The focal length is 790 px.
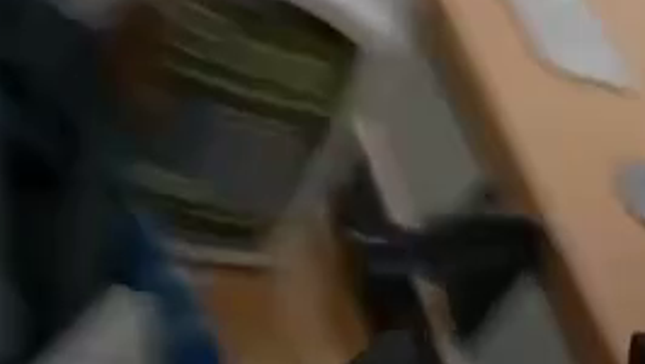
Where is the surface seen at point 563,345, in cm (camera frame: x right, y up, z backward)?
(10.9, -7.4, -34.1)

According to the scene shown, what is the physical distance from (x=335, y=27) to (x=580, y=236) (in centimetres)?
18.8

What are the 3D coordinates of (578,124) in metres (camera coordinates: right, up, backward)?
(0.151, 0.034, -0.449)

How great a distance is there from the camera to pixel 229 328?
0.299 m

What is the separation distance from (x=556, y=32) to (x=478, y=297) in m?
0.255

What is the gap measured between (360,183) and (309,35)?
0.405 ft

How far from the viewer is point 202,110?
0.893 feet

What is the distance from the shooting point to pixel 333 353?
0.310m

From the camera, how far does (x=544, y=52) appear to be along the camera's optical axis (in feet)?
1.629

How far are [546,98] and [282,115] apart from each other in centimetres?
23.5

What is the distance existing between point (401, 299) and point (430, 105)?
0.147 m

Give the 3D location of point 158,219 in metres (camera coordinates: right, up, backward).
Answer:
(-0.060, -0.014, -0.307)

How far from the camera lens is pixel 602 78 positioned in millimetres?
502

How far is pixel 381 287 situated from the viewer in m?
0.332

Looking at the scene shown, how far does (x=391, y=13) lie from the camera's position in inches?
9.69

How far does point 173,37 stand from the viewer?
10.02 inches

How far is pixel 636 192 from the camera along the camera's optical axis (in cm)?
42.0

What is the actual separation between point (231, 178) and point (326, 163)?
3.4cm
